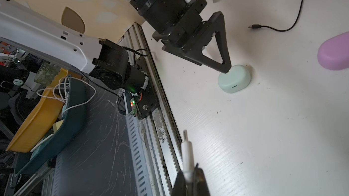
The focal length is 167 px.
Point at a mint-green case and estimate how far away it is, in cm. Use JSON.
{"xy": [235, 78], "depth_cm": 30.2}
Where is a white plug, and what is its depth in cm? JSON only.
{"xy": [187, 151], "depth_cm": 9.4}
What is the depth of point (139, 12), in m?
0.226
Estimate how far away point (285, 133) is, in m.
0.244
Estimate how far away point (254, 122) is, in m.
0.273
